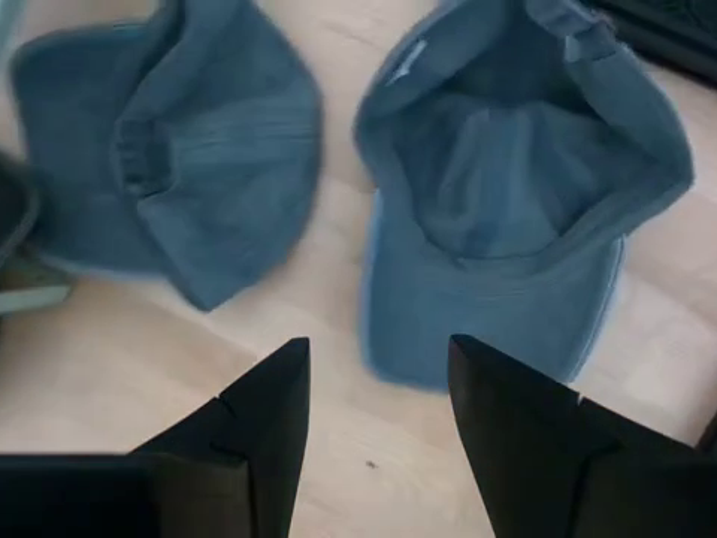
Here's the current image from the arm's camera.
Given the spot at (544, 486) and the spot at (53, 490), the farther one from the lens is the spot at (544, 486).
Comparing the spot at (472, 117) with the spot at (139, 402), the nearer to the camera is the spot at (472, 117).
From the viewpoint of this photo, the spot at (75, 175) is 13.5 in away.
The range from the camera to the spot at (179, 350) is 14.1 in.
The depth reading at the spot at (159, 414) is 14.3 in.
